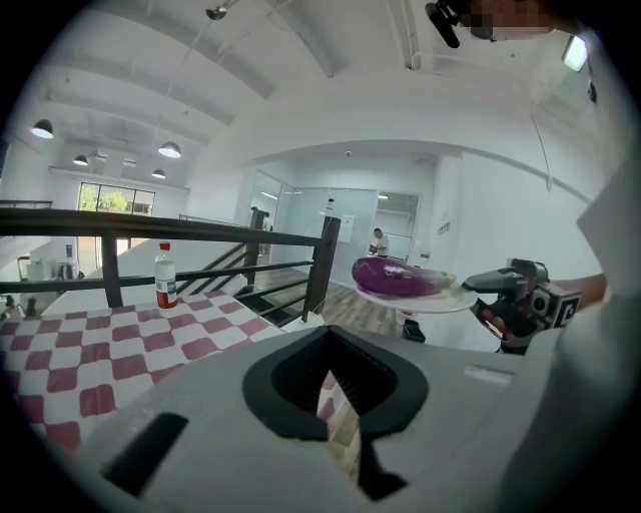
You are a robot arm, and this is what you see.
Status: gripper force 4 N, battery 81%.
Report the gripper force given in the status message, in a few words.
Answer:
4 N
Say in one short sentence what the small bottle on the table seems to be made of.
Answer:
The bottle seems to be made of clear plastic.
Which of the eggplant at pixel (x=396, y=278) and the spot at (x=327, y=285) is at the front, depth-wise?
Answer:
The eggplant at pixel (x=396, y=278).
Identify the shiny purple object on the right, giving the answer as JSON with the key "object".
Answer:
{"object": "eggplant"}
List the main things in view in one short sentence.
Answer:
There is a checkered tablecloth, a bottle with a red cap, an eggplant on a plate, a dark railing, hanging lamps and a person in the background.
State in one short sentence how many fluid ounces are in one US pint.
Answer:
One US pint contains 16 US fluid ounces.
